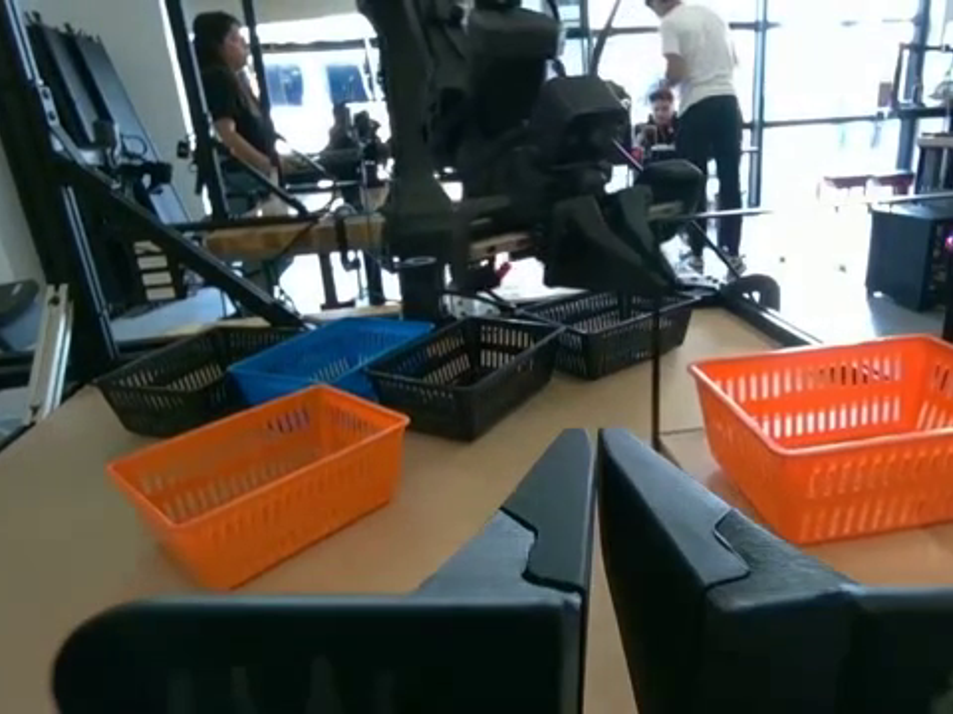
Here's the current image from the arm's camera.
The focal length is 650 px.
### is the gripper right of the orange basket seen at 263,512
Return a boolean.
true

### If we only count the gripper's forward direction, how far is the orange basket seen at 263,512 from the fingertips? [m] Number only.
0.216

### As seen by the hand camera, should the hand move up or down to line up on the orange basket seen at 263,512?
down

